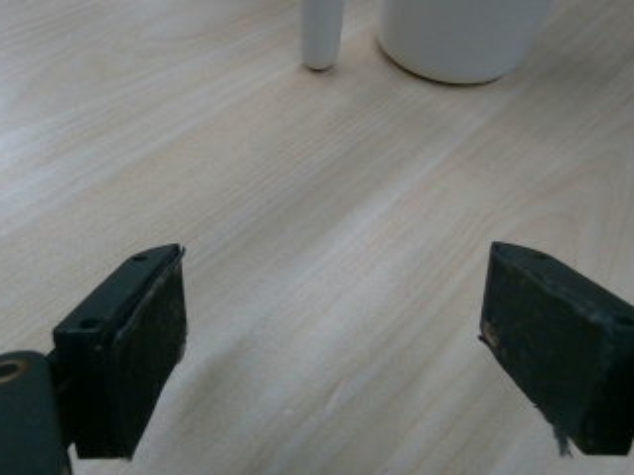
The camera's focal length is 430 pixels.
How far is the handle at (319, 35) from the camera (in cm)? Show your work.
Actual size ~ 1.7 cm
Opposite edges: (302, 35), (339, 35)
Size in the image = 339 - 302 = 37 px
Depth = focal length * actual size / size in the image = 430 * 1.7 / 37 = 19.8 cm
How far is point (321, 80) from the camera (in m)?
0.195
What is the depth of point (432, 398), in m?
0.119
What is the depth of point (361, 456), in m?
0.110
